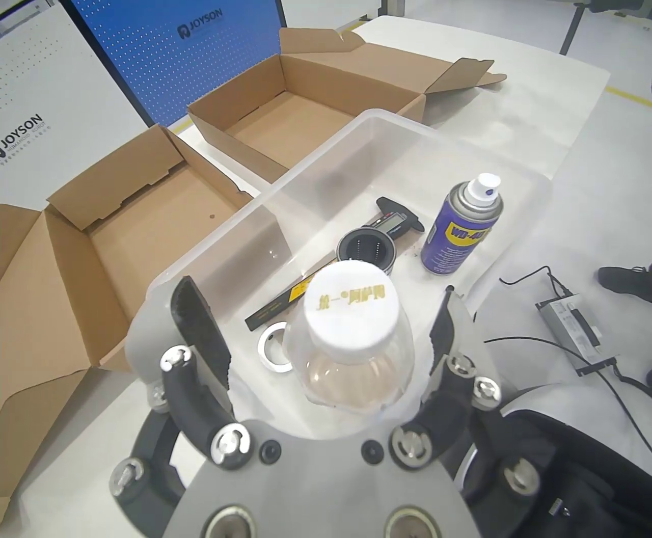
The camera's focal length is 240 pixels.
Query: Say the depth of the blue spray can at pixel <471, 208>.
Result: Roughly 18.1 centimetres.
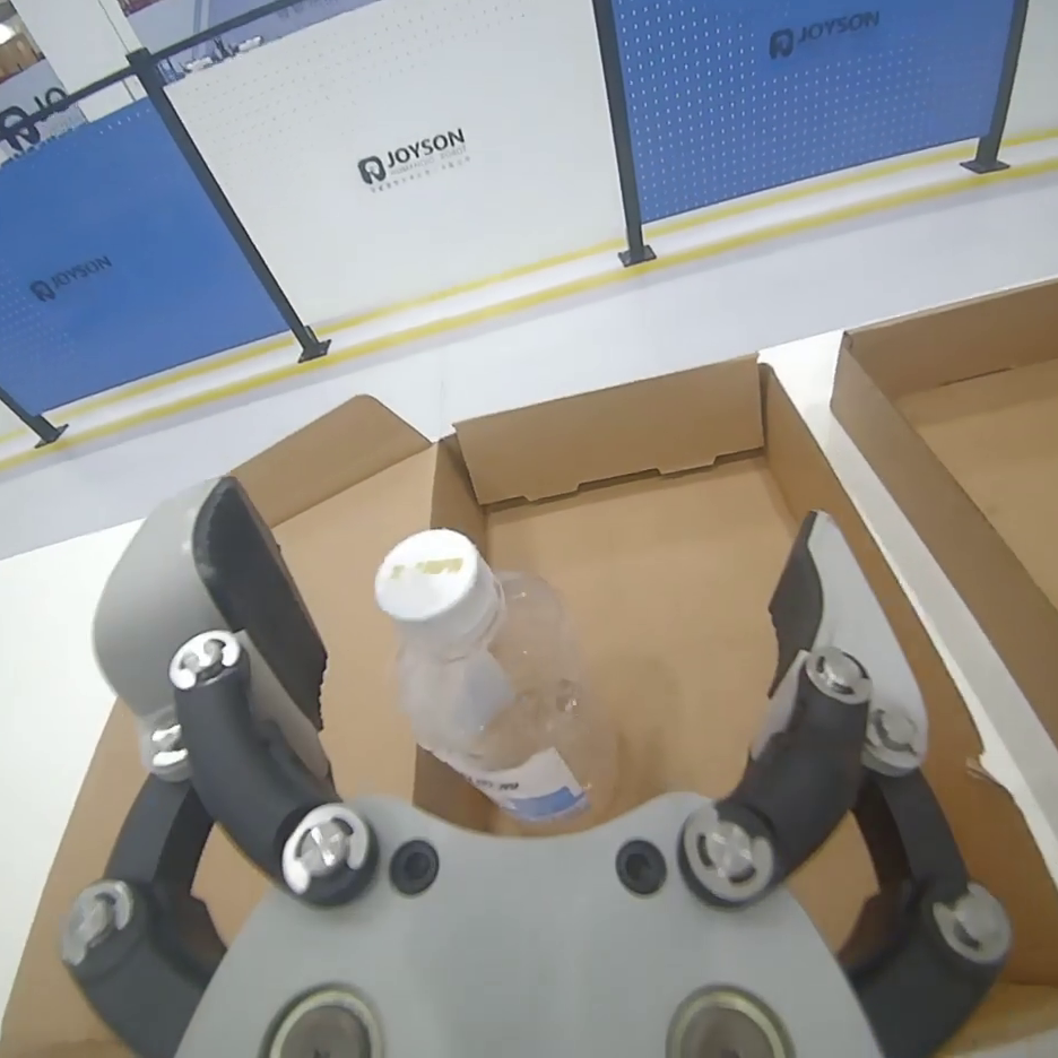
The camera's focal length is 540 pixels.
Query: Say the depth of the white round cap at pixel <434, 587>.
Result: Roughly 14.0 centimetres.
